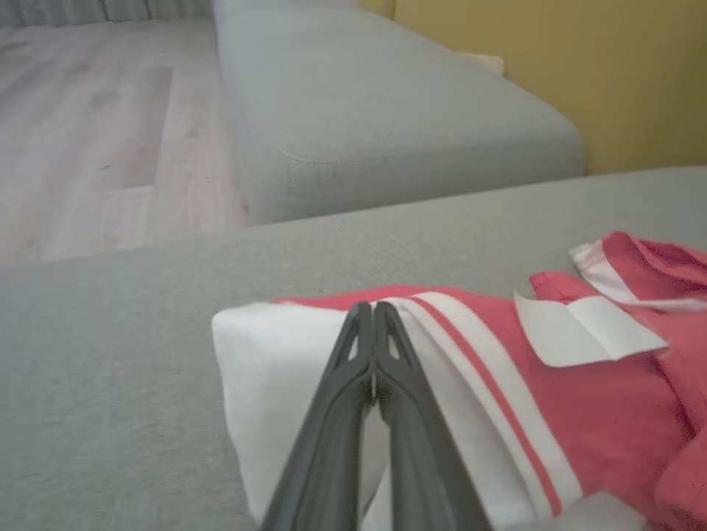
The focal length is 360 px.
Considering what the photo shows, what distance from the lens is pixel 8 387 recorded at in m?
0.192

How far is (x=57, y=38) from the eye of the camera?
7.620ft

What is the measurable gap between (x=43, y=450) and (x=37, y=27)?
11.854 feet

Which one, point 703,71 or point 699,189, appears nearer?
point 699,189

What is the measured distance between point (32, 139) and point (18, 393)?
4.848 ft

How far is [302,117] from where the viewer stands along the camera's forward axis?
21.09 inches

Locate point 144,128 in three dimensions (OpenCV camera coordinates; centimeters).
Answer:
(-74.4, -48.8, 132.5)

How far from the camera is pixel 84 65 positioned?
1.885 meters

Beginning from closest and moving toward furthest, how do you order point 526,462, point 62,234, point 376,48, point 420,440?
point 420,440 → point 526,462 → point 376,48 → point 62,234

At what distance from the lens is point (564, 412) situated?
10.6cm

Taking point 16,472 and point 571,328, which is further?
point 16,472

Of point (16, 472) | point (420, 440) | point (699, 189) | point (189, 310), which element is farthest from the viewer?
point (699, 189)

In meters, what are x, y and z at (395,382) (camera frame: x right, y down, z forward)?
(0.009, 0.025, 0.075)

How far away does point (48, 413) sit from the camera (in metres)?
0.179

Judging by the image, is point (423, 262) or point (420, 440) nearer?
point (420, 440)

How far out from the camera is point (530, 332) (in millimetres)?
110

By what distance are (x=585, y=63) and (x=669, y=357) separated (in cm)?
71.6

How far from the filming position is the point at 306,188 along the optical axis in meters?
0.488

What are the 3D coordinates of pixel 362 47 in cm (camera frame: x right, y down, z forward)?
(2.0, -45.6, 76.7)

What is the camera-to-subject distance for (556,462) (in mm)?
100

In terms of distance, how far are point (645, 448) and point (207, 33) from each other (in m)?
3.065

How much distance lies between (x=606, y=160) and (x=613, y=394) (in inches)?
26.56

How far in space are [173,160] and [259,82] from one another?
0.620m
